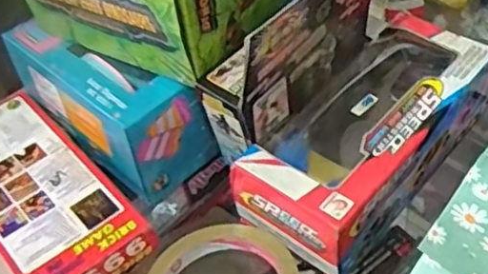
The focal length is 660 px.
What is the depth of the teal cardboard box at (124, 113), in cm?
48.7
